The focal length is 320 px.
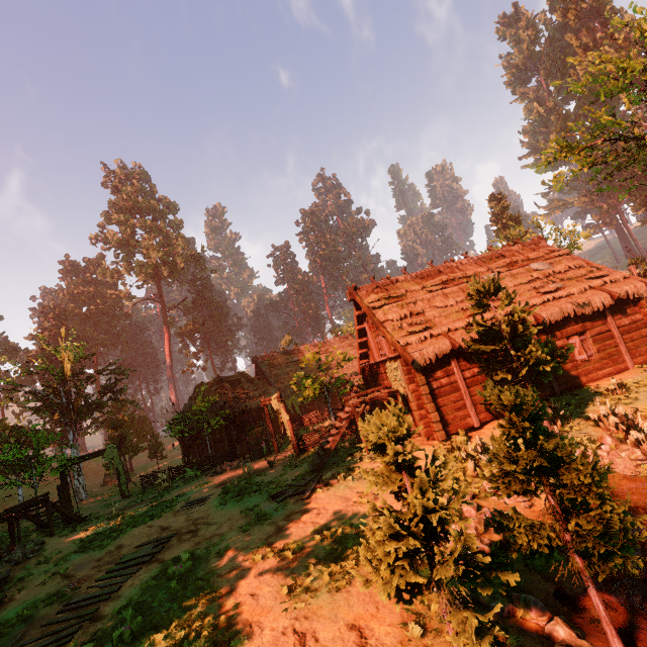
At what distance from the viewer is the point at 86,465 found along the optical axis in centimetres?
4366

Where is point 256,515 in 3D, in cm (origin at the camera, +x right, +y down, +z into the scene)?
(-225, 642, 1084)

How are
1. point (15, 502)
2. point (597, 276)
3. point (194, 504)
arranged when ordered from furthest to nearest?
1. point (15, 502)
2. point (597, 276)
3. point (194, 504)

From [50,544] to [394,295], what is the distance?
19.2 m

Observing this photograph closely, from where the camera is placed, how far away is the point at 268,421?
2178cm

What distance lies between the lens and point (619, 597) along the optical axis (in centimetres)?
580

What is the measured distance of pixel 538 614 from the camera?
5152 mm

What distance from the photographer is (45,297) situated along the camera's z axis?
70562mm

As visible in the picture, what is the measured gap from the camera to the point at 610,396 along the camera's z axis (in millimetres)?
12734

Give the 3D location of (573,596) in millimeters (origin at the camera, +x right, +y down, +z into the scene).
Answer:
(4462, 4877, 5770)

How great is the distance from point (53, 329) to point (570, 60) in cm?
6779

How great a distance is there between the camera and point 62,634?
7.28m

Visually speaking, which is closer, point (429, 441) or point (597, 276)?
point (429, 441)

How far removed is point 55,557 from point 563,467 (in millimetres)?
17530

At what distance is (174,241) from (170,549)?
5867cm

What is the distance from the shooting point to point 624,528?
3.88 meters

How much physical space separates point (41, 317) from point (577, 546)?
217 feet

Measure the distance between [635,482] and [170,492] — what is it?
20983mm

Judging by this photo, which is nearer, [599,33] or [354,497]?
[354,497]

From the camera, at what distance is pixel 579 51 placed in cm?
5797

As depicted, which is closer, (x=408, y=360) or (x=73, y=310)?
(x=408, y=360)

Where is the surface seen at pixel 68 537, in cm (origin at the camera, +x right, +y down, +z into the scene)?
(-1164, 975, 1475)

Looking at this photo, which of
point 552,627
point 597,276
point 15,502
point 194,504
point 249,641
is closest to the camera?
point 552,627
